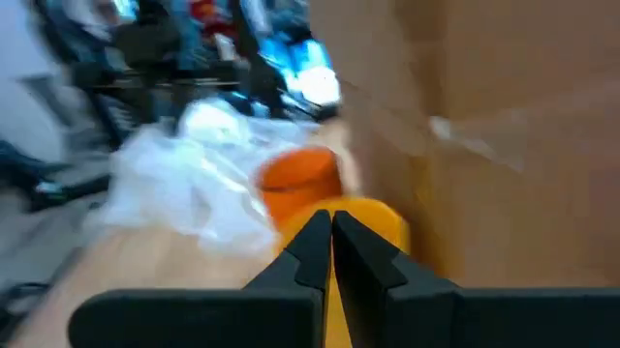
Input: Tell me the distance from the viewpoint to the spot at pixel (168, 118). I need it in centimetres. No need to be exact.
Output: 37
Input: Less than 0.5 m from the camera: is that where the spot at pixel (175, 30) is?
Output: yep
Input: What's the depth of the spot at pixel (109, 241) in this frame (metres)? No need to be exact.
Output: 0.52
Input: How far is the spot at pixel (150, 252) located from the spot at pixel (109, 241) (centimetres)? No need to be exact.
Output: 12
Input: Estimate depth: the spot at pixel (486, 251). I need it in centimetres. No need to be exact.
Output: 17
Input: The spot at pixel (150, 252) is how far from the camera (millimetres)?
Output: 451
